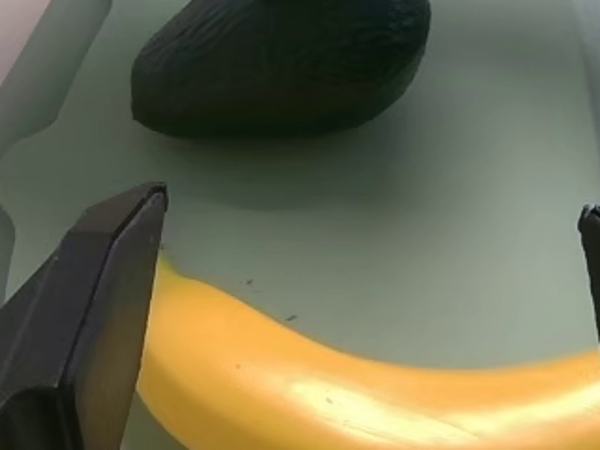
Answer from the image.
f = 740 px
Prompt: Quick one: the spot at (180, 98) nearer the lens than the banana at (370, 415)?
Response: No.

